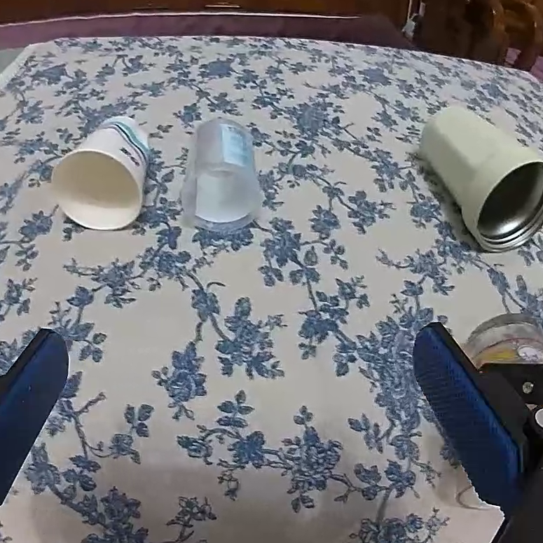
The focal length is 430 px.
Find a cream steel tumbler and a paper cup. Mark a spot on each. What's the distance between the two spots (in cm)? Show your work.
Cream steel tumbler: at (488, 177), depth: about 29.3 cm
Paper cup: at (102, 180), depth: about 30.5 cm
Difference across the image: about 29.3 cm
Depth difference = 30.5 - 29.3 = 1.2 cm
Total distance = sqrt(difference across the image^2 + depth difference^2) = sqrt(29.3^2 + 1.2^2) = 29.3 cm
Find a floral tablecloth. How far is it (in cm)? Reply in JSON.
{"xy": [243, 292], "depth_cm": 28.7}
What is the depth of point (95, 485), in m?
0.179
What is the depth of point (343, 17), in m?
1.230
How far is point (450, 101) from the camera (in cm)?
55.6
